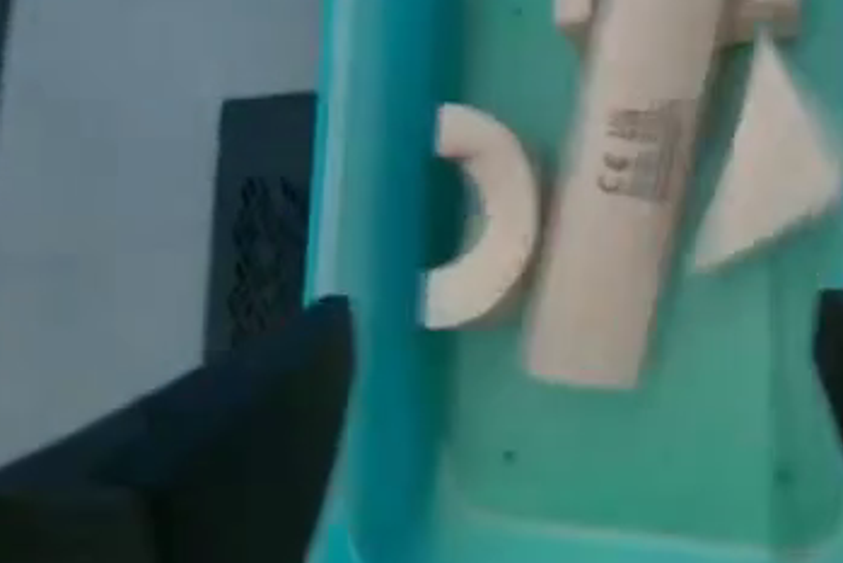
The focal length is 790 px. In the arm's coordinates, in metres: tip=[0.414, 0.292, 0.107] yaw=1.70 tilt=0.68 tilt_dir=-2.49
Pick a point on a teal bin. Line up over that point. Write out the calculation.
Teal bin: pixel (503, 428)
Spot straight below the gripper: (699, 350)
Gap right in the picture ≈ -0.054 m
Gap up in the picture ≈ -0.021 m
Picture right, in the arm's axes = (cos(yaw), sin(yaw)) = (cos(1.70), sin(1.70)) = (-0.129, 0.992)
Picture up, in the arm's axes = (-sin(yaw), cos(yaw)) = (-0.992, -0.129)
Move = gap right × picture right + gap up × picture up = -0.054 × (-0.129, 0.992) + (-0.021) × (-0.992, -0.129) = (0.028, -0.051) m
Target = tip + move = (0.414, 0.292) + (0.028, -0.051) = (0.442, 0.241) m
Length of the move = √(0.028² + (-0.051)²) = 0.058 m
Lined up already (within 0.02 m)? 0.058 ≥ 0.02, so no
